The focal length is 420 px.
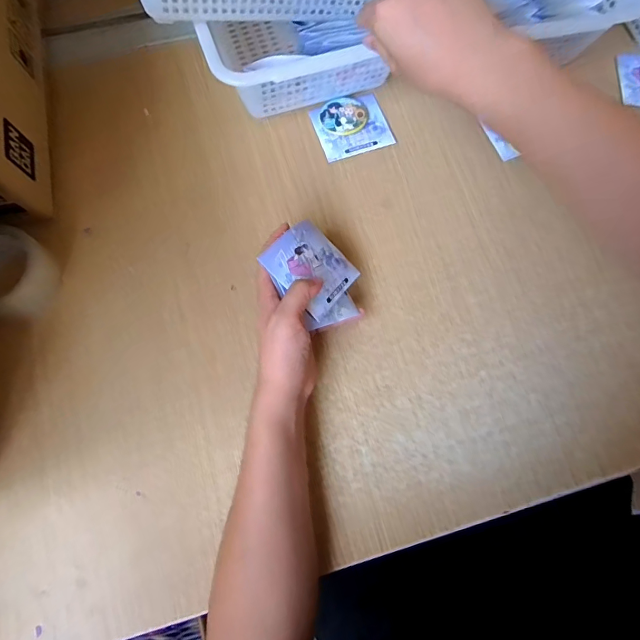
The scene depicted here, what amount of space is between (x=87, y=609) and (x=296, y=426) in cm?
25.5

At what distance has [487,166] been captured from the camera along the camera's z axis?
53.5 cm

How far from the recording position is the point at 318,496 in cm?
43.2

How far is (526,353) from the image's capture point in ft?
1.572

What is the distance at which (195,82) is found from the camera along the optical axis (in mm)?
567

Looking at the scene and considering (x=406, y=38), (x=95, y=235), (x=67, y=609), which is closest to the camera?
(x=406, y=38)

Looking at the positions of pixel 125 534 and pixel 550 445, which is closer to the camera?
pixel 125 534

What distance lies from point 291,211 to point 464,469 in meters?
0.354

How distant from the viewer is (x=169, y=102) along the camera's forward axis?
56.3 cm

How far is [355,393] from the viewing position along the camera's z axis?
0.461m

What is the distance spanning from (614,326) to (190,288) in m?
0.495

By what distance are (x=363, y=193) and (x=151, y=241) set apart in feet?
0.871

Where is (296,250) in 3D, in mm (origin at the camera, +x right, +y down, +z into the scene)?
(-24, -71, 425)

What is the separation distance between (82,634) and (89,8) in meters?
0.804

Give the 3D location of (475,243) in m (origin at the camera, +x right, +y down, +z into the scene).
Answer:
(0.188, -0.092, 0.508)

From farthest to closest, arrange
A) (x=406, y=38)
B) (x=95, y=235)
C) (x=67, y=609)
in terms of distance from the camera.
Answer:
1. (x=95, y=235)
2. (x=67, y=609)
3. (x=406, y=38)

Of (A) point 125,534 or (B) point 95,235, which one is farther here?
(B) point 95,235

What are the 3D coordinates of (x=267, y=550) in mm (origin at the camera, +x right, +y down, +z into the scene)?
(-45, 196, 358)

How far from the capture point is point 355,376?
0.467m

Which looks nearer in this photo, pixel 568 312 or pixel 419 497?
pixel 419 497

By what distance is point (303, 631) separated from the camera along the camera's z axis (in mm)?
347

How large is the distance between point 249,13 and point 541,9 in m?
0.342

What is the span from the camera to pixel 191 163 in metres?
0.548
